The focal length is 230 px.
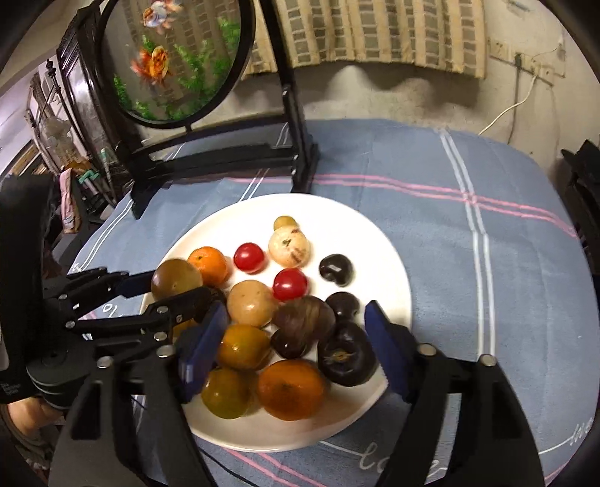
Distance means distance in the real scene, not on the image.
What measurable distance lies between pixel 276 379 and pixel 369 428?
8.5 cm

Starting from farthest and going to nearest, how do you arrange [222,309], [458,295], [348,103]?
[348,103] → [458,295] → [222,309]

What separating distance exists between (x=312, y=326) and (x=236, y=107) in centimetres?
106.2

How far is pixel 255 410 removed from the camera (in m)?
0.14

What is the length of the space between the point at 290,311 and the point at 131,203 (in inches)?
18.01

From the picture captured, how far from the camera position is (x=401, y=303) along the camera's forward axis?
0.519 feet

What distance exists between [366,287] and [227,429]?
6.45 inches

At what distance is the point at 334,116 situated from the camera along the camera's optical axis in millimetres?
834

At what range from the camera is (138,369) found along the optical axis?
2.49 inches

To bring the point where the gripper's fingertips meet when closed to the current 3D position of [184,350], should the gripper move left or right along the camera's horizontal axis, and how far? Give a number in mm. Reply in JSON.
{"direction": "left", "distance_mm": 44}

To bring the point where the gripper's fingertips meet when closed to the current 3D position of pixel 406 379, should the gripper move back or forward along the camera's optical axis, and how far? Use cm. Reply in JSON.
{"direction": "back", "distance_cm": 6.5}

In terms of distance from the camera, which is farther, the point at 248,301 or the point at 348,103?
the point at 348,103

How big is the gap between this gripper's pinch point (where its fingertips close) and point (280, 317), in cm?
3.3

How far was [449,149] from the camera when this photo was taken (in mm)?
284

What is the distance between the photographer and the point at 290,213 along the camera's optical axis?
25.3 cm

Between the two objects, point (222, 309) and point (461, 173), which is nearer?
point (222, 309)

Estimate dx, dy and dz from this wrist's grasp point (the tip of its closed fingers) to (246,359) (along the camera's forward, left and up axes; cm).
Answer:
(2.1, 3.8, -4.7)

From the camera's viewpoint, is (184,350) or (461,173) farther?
(461,173)

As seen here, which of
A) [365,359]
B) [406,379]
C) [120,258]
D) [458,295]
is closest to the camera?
[406,379]

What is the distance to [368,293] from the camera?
18.6cm

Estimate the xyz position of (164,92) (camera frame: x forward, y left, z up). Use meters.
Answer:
(0.244, 0.198, 0.226)

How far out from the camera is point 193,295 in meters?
0.14

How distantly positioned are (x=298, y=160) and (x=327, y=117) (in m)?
0.72

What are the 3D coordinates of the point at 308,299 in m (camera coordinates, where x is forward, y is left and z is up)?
(0.158, -0.007, -0.038)

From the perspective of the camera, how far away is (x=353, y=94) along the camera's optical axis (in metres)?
0.73

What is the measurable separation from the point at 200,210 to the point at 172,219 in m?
0.06

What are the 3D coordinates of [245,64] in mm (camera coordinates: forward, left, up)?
(210, 63, 217)
